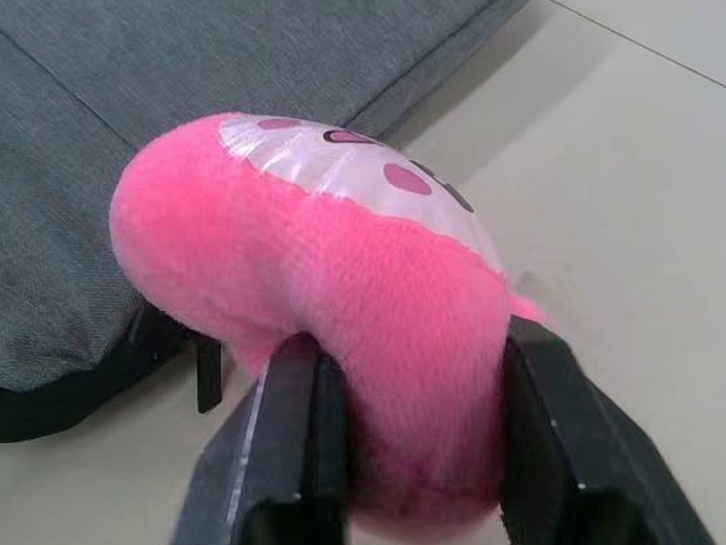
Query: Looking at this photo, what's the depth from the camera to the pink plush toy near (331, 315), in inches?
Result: Somewhere near 2.8 in.
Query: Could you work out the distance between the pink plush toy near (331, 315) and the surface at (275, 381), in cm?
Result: 1.2 cm
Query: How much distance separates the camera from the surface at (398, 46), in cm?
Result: The depth is 15.9 cm.
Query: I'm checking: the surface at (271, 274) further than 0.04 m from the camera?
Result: yep
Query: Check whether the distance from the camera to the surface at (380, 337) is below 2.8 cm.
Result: nope
